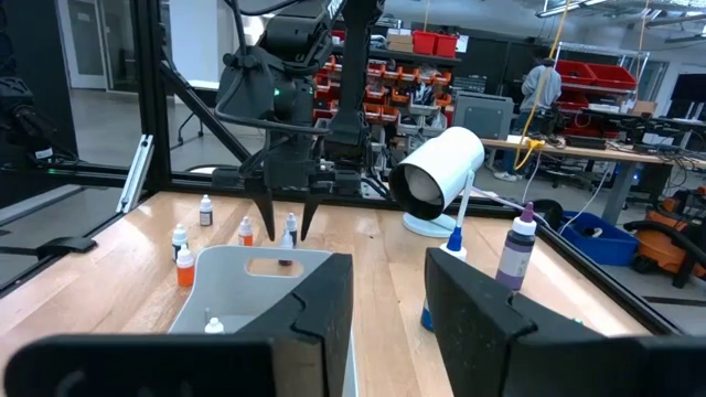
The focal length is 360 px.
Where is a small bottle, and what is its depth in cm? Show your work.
Location: (515, 255)
Edges: (506, 242), (532, 249)
Apparent size = √((532 - 506)² + (249 - 242)²) = 27 px
Actual size ≈ 3.2 cm
Distance from the camera = focal length · actual size / apparent size = 360 · 3.2 / 27 = 42.7 cm
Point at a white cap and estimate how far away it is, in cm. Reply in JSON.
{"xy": [216, 324], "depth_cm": 30.8}
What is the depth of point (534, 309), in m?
0.068
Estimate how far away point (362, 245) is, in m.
0.553
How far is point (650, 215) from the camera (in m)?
2.282
